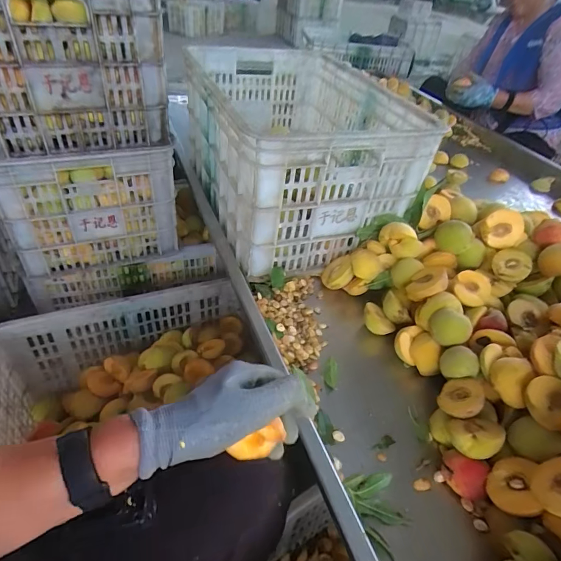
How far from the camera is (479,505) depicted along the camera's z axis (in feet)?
1.49

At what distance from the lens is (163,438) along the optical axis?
31.4cm

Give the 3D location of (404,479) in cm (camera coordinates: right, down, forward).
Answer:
(15.0, 24.0, 47.5)

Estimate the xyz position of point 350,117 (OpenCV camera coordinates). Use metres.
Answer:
(0.158, -0.371, 0.895)

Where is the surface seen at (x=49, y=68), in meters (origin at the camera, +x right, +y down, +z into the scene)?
(-0.363, -0.333, 0.618)

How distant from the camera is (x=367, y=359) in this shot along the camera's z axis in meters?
0.62

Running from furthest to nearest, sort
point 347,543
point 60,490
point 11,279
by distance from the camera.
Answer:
point 11,279 → point 347,543 → point 60,490

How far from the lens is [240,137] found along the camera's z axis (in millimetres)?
579

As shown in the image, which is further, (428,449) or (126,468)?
(428,449)

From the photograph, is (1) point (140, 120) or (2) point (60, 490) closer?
(2) point (60, 490)

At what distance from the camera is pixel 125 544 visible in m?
0.36

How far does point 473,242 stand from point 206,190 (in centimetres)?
55.5

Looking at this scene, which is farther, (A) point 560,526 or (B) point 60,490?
(A) point 560,526

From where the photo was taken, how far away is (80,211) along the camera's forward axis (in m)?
0.78

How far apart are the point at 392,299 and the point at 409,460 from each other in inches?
9.50

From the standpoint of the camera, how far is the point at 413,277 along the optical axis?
653 mm

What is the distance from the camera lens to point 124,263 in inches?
35.18

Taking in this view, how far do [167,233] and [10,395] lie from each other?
44.0 centimetres

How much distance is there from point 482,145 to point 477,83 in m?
0.20

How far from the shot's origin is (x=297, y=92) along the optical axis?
3.272ft

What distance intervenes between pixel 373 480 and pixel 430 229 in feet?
1.47

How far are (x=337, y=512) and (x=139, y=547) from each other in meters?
0.19

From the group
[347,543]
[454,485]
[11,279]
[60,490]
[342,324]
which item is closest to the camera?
[60,490]
